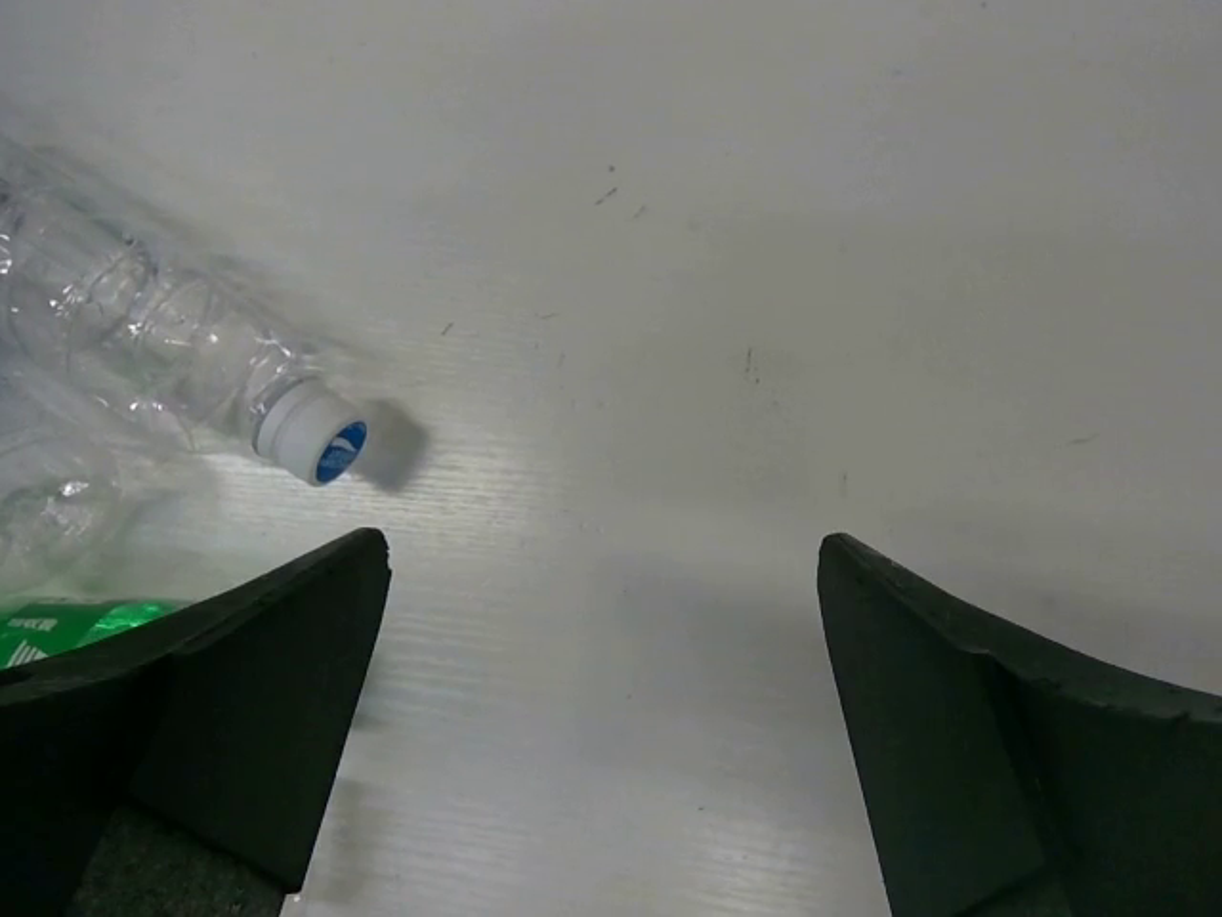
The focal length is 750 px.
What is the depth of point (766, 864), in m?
0.260
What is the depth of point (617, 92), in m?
0.293
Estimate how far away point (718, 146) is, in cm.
28.8
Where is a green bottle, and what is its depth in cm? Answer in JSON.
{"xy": [41, 629], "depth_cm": 23.8}
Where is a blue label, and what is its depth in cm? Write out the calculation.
Pixel: (346, 447)
Endpoints: (319, 482), (364, 422)
Apparent span = √((364 - 319)² + (482 - 422)²) = 75 px
Actual span ≈ 2.5 cm
Distance from the camera = focal length × actual span / apparent span = 750 × 2.5 / 75 = 25.0 cm
